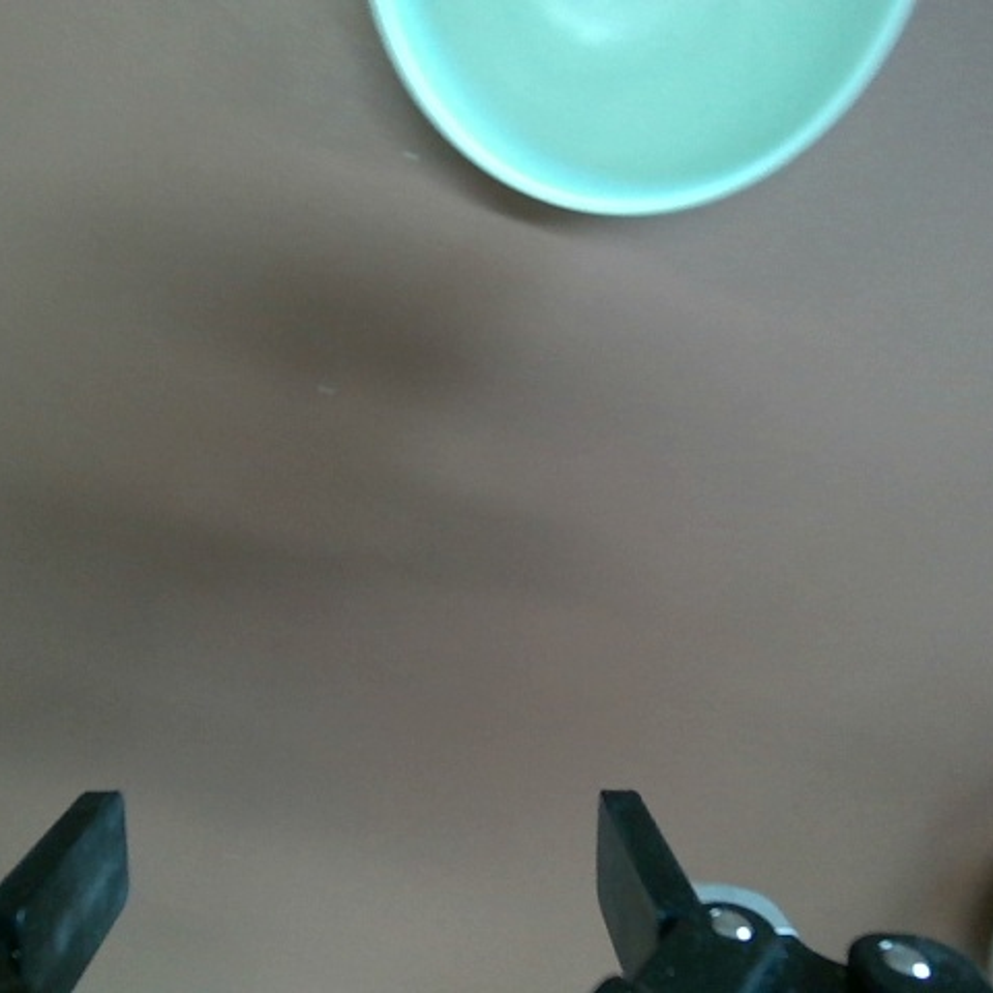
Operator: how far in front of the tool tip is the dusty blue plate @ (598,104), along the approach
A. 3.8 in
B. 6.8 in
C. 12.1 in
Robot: A
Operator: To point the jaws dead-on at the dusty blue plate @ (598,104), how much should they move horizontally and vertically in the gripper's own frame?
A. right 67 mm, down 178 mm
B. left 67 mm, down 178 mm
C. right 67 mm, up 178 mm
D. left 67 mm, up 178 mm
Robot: C
